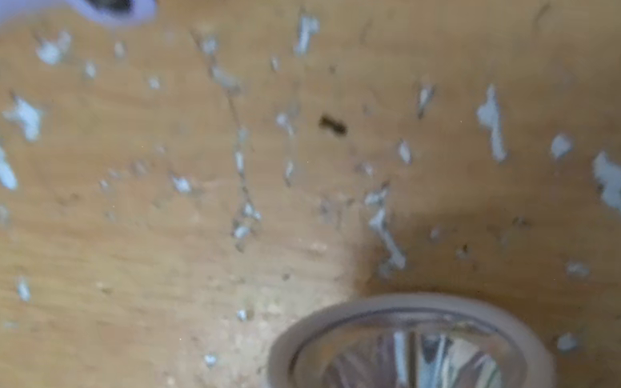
Where along the depth axis is the spot at [398, 215], counting from the camera?
A: 0.20 metres B: 0.11 metres
B
At what distance from the camera does the spot at [605, 145] appear?
A: 0.38 metres B: 0.09 metres C: 0.15 metres D: 0.24 metres
B
Estimate the camera's range to the spot at [70, 338].
A: 0.21 metres B: 0.13 metres
B
Checking: how far is the spot at [18, 298] from my camera right now?
A: 0.06 metres B: 0.09 metres C: 0.04 metres D: 0.13 metres
D
Is it the spot at [601, 278] or the spot at [214, 131] that's farther from the camera?
A: the spot at [214, 131] B: the spot at [601, 278]
A
Quick one: depth of the spot at [300, 70]?
A: 0.03 metres B: 0.05 metres C: 0.11 metres D: 0.22 metres
C
